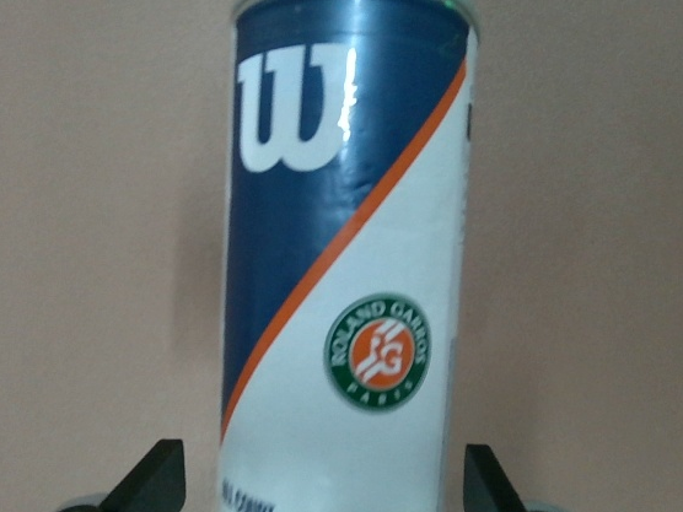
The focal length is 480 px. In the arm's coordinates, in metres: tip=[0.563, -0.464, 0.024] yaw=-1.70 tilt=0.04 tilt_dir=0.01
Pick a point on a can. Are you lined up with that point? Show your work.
Can: at (349, 140)
Going straight down, the gripper lands at: (325, 470)
Gap right in the image ≈ 0.012 m
Gap up in the image ≈ 0.099 m
Image right, in the arm's axes = (cos(yaw), sin(yaw)) = (cos(-1.70), sin(-1.70)) = (-0.129, -0.992)
Image up, in the arm's axes = (-sin(yaw), cos(yaw)) = (0.992, -0.129)
Move = gap right × image right + gap up × image up = 0.012 × (-0.129, -0.992) + 0.099 × (0.992, -0.129) = (0.097, -0.025) m
Goal = tip + move = (0.563, -0.464) + (0.097, -0.025) = (0.660, -0.489) m
Distance to move = √(0.097² + (-0.025)²) = 0.100 m
Lined up (within 0.02 m)? 0.100 ≥ 0.02, so no
